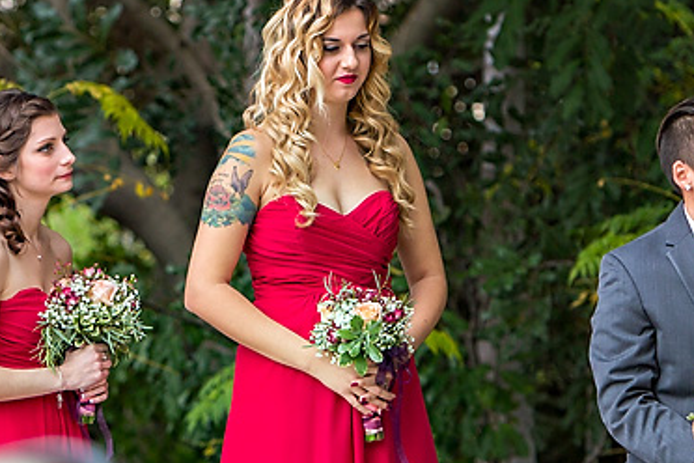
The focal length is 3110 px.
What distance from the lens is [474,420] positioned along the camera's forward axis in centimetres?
1306

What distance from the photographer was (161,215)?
15736 millimetres

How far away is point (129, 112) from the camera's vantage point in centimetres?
1313

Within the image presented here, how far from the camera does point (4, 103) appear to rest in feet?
30.0

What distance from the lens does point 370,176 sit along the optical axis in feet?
30.9

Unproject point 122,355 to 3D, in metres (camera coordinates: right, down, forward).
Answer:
(-0.67, 0.37, 9.26)

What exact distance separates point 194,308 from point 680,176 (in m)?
1.56

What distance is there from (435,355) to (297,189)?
13.6 ft

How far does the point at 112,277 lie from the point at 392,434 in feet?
3.21

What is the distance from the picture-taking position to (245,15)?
14.7m

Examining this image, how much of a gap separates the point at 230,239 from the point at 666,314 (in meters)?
1.49

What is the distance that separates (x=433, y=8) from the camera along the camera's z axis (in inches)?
624

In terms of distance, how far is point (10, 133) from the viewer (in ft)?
29.6

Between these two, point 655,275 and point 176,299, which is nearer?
point 655,275

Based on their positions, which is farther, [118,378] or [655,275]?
[118,378]

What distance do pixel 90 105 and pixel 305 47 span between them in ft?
15.8

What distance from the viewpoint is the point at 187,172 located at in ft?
51.6

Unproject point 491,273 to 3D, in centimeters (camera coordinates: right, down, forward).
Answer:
(61, 18, 1314)

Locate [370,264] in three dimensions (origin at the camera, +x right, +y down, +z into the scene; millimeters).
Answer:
(69, 97, 9202)

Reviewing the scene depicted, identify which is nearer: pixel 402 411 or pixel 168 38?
pixel 402 411

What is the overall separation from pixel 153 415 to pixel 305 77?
8182 millimetres
